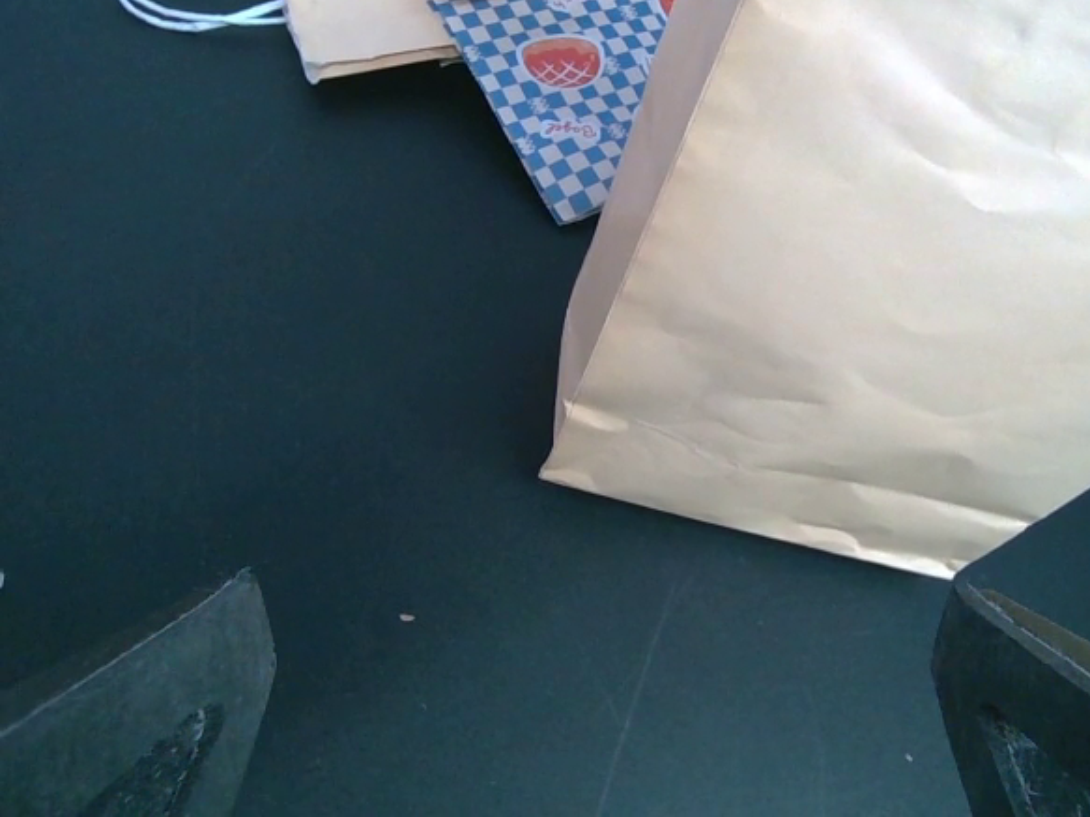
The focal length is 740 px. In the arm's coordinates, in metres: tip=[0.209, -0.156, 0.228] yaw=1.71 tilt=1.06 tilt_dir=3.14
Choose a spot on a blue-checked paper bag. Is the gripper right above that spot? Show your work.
Blue-checked paper bag: at (558, 51)
Where the gripper would land: (464, 778)
Offset right in the picture ≈ 0.009 m
Offset up in the picture ≈ 0.402 m
Picture right, in the arm's axes = (cos(yaw), sin(yaw)) = (cos(1.71), sin(1.71)) = (-0.139, 0.990)
Picture up, in the arm's axes = (-sin(yaw), cos(yaw)) = (-0.990, -0.139)
Move = offset right × picture right + offset up × picture up = 0.009 × (-0.139, 0.990) + 0.402 × (-0.990, -0.139) = (-0.399, -0.047) m
Goal = tip + move = (0.209, -0.156) + (-0.399, -0.047) = (-0.190, -0.203) m
Distance to move = √((-0.399)² + (-0.047)²) = 0.402 m
Lined up (within 0.02 m)? 0.402 ≥ 0.02, so no
